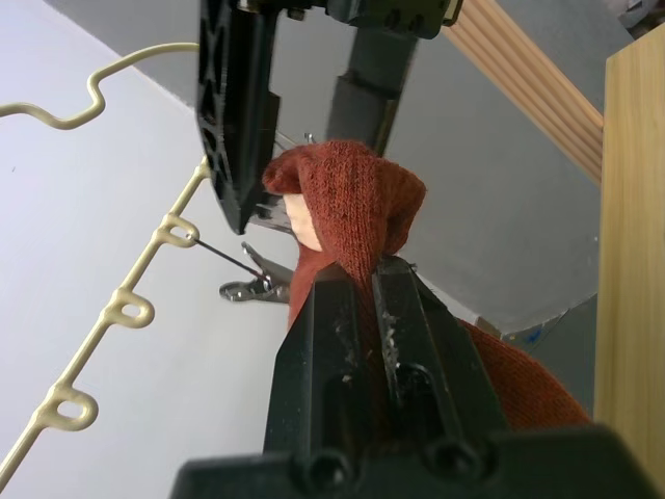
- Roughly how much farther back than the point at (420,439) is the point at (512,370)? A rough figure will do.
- The point at (512,370) is 0.03 m farther back.
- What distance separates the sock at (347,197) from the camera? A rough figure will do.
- 0.10 m.
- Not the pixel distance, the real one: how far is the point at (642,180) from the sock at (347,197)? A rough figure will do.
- 0.36 m or so.
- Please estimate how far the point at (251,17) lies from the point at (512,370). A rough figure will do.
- Approximately 0.11 m.
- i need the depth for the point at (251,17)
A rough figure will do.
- That's 0.10 m.
